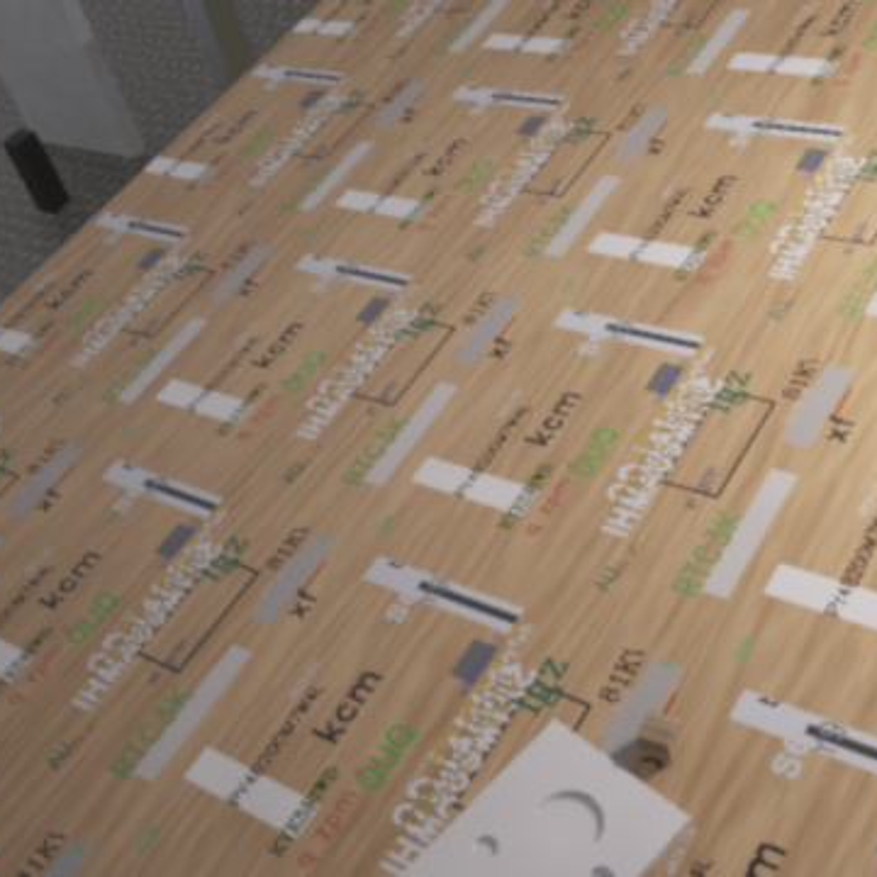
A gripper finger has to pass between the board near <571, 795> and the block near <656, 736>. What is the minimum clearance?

2cm

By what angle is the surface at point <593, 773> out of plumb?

90°

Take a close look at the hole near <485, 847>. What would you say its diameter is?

2cm

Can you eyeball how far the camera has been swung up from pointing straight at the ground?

47°

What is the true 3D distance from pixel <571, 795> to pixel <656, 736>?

7cm

